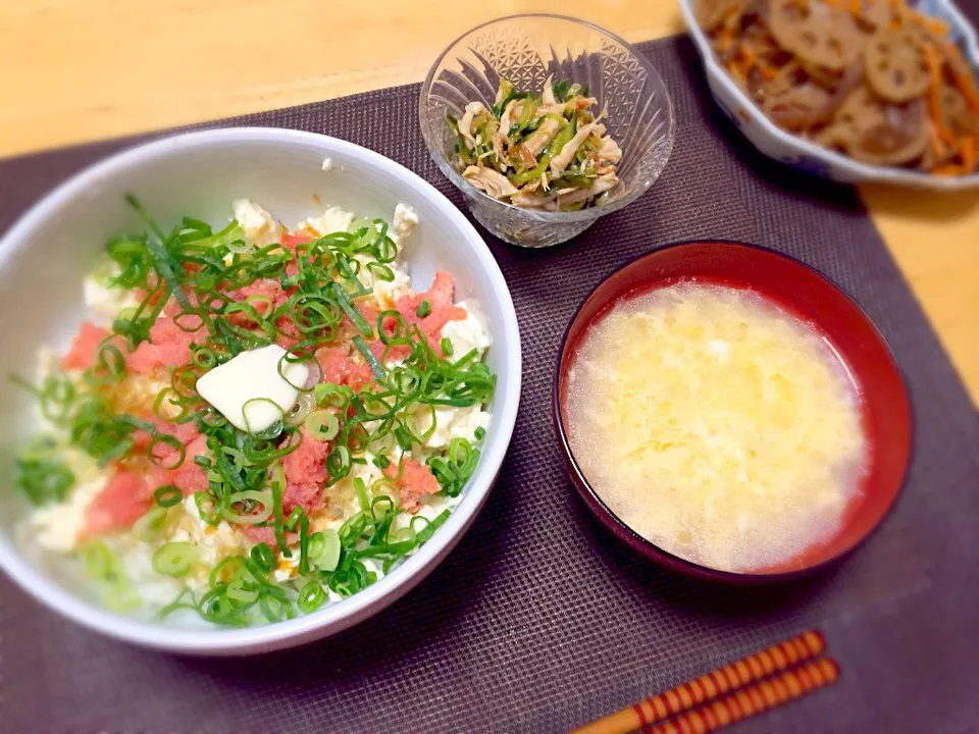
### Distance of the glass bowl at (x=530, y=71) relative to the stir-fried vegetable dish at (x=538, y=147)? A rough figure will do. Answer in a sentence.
The distance is about 5 centimeters.

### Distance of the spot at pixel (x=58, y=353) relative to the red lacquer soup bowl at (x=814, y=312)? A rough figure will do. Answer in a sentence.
The distance is about 23 centimeters.

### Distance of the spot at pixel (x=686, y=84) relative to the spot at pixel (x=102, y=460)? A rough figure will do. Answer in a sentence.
The distance is about 27 centimeters.

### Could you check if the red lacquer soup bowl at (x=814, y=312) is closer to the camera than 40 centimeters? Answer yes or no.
yes

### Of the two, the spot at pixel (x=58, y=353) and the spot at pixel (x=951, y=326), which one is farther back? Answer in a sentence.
The more distant is the spot at pixel (x=951, y=326).

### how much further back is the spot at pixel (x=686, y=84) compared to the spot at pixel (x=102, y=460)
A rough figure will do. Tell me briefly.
Around 14 centimeters, I think.

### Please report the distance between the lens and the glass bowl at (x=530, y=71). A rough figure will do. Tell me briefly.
31 centimeters, roughly.

